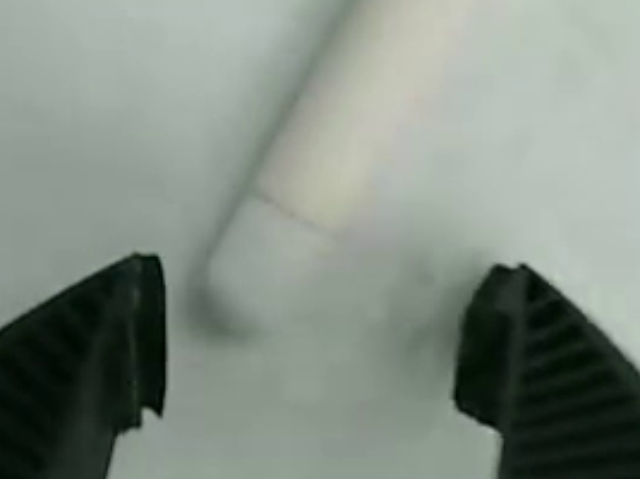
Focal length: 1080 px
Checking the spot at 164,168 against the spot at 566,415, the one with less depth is the spot at 566,415.
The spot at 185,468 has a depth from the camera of 14.0 centimetres.
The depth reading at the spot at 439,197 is 13.5 centimetres.
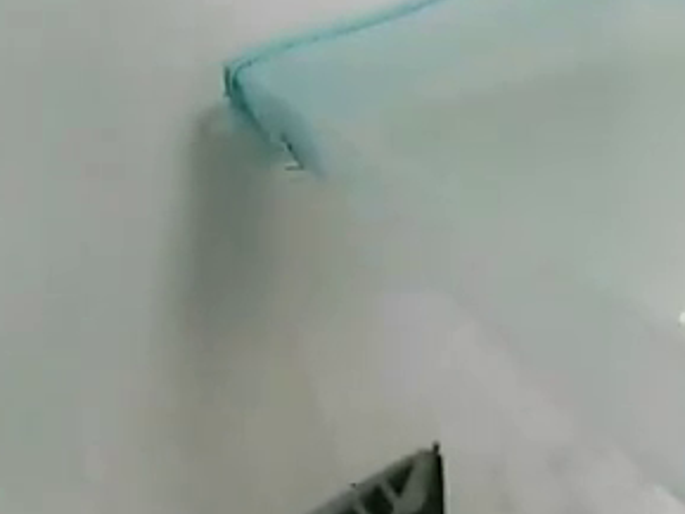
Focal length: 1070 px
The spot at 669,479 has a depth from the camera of 25.3 centimetres.
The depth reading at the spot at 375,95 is 28.9 centimetres.
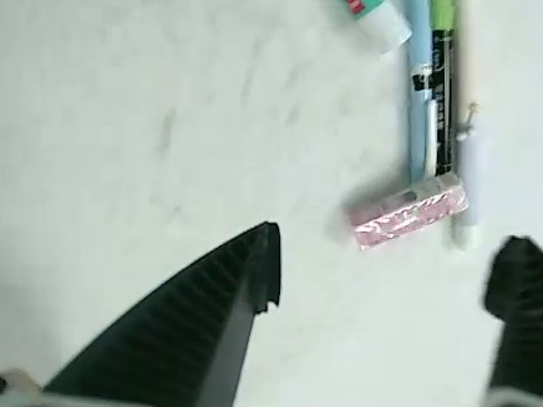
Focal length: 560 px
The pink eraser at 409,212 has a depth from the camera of 29.0 centimetres.
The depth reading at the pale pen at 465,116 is 29.4 centimetres.
